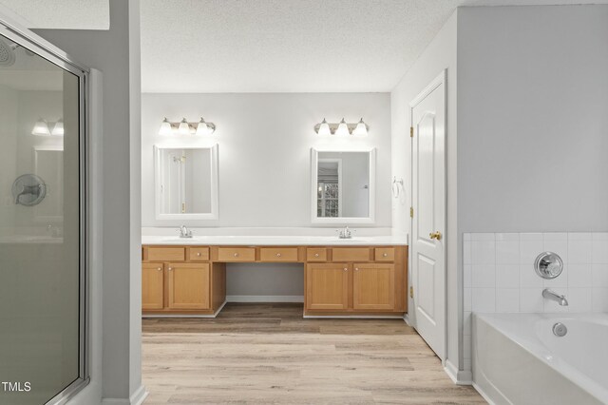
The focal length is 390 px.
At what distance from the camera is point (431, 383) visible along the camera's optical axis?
8.41 ft

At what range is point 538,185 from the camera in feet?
8.30

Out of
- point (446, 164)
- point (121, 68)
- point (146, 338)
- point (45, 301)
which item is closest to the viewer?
point (45, 301)

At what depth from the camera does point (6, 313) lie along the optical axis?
162 centimetres

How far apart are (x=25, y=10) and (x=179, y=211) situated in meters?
2.44

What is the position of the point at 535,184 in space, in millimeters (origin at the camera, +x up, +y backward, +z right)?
(113, -2529, 1485)

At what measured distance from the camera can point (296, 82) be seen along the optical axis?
420cm

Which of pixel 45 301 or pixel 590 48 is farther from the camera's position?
pixel 590 48

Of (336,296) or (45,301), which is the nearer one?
(45,301)

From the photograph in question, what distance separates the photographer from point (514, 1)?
2473mm

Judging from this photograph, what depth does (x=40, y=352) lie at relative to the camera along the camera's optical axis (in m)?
1.82

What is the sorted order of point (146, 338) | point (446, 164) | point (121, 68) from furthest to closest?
point (146, 338)
point (446, 164)
point (121, 68)

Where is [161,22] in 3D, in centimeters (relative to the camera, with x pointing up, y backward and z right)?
(128, -281, -101)

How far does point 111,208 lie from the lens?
88.1 inches

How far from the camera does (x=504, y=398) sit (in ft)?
7.01

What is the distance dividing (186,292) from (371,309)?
186 cm

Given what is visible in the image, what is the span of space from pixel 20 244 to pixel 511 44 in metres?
2.96

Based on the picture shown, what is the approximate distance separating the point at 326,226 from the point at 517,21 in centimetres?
274

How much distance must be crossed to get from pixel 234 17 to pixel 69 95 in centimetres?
125

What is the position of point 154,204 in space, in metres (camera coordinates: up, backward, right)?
(-0.03, -4.61, -1.75)

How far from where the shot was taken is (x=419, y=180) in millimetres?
3451

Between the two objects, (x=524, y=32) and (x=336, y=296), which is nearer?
(x=524, y=32)

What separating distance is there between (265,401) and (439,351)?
1.37m
